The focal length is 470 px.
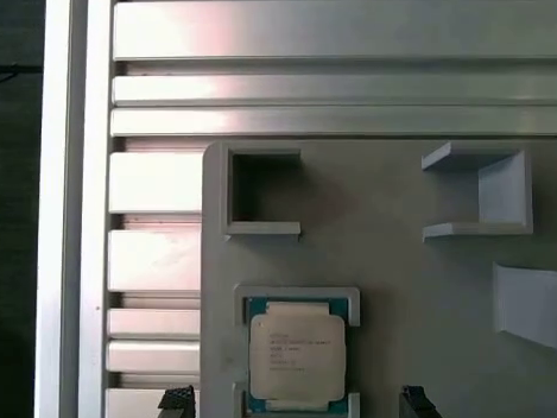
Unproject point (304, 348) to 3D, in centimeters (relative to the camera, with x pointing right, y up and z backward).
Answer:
(1.2, -6.3, -21.1)

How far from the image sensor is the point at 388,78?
0.243 m

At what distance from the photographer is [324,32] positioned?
24.5 cm

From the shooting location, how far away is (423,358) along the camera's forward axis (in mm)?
225

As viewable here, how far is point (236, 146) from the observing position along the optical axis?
0.198 m

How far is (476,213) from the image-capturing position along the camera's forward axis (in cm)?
23.0

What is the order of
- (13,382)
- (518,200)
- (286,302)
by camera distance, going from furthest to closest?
(13,382) → (286,302) → (518,200)

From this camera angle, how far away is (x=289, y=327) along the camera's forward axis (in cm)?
21.2

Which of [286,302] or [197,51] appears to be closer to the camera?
[286,302]

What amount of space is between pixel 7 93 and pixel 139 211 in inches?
43.16

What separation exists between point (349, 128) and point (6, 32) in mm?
1209

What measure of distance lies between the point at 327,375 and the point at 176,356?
3.02 inches

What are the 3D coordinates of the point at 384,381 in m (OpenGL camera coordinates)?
(0.051, -0.083, -0.224)

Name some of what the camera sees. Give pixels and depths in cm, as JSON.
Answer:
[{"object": "cpu", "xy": [296, 355], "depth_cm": 21.1}]

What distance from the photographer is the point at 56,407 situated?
23.1 centimetres

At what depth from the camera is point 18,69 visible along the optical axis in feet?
3.314

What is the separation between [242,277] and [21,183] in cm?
106.0

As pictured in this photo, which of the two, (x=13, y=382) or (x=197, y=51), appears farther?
(x=13, y=382)
